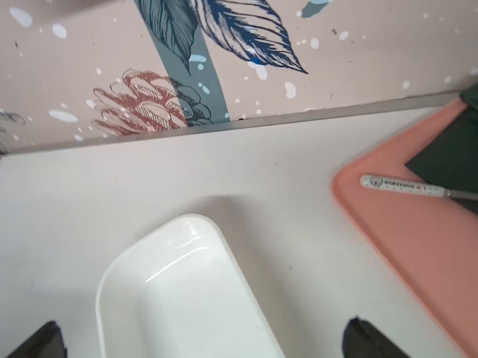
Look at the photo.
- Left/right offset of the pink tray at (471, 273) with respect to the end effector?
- It's 10.1 inches to the right.
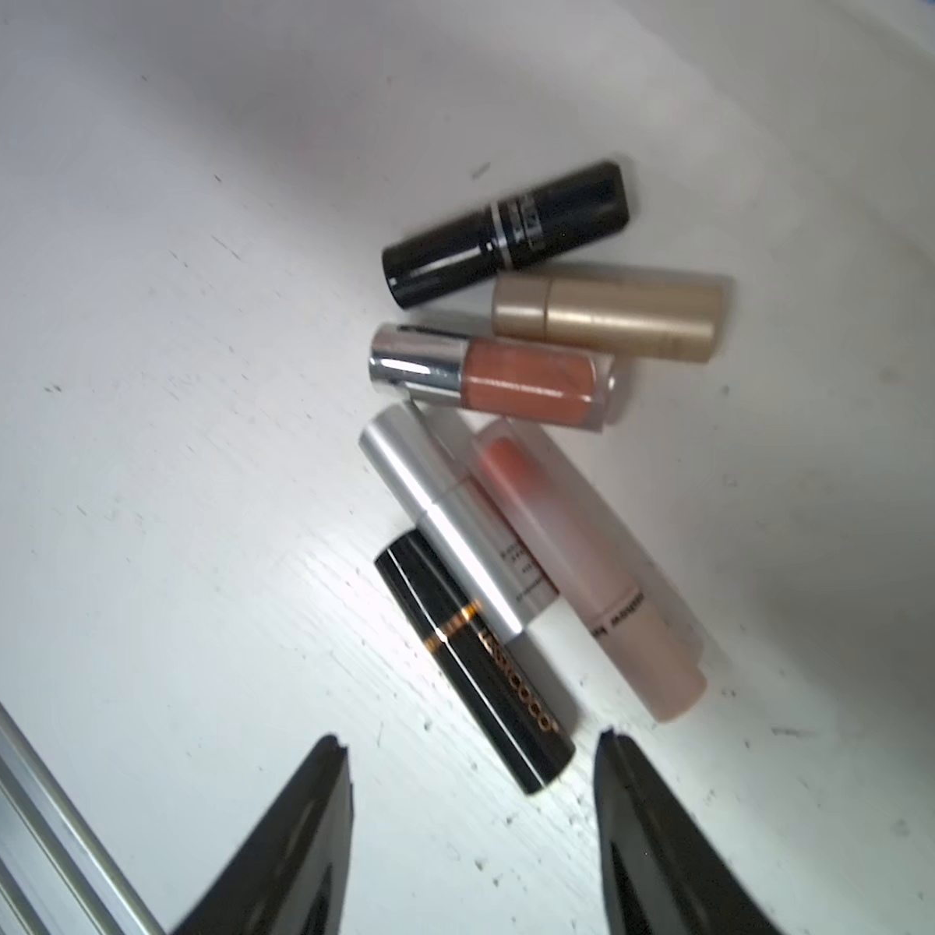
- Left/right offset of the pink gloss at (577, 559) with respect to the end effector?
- It's 1.2 inches to the right.
